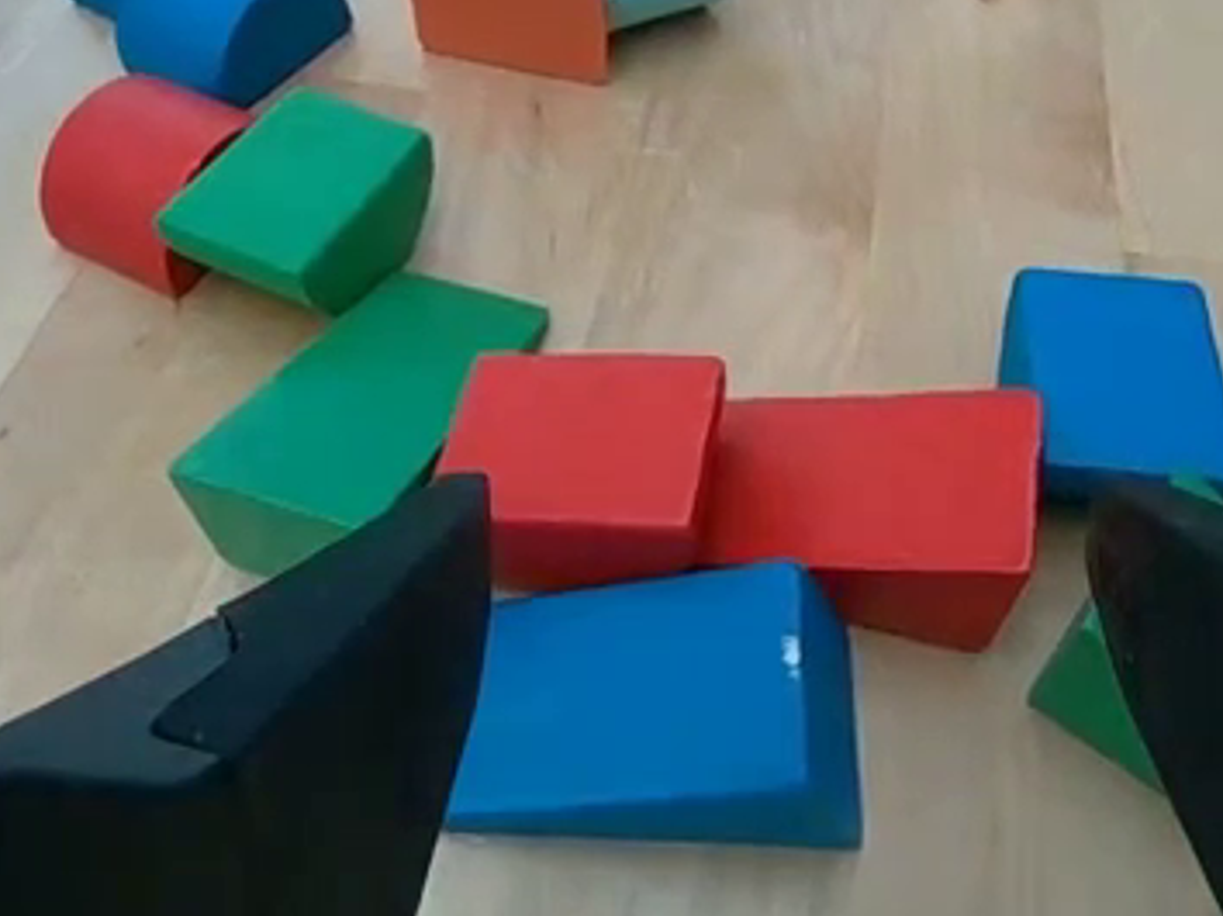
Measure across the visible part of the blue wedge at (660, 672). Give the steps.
True size ≈ 3.2 cm
Edges: (653, 841), (665, 579)
Size in the image = sqrt((665 - 653)^2 + (841 - 579)^2) = 262 px
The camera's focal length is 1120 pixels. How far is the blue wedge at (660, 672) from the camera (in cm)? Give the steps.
Depth = focal length * true size / size in the image = 1120 * 3.2 / 262 = 13.7 cm
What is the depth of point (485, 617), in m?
0.106
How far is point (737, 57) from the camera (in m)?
0.241
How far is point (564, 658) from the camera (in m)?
0.143
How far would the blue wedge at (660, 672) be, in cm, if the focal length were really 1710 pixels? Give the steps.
Depth = focal length * true size / size in the image = 1710 * 3.2 / 262 = 20.9 cm
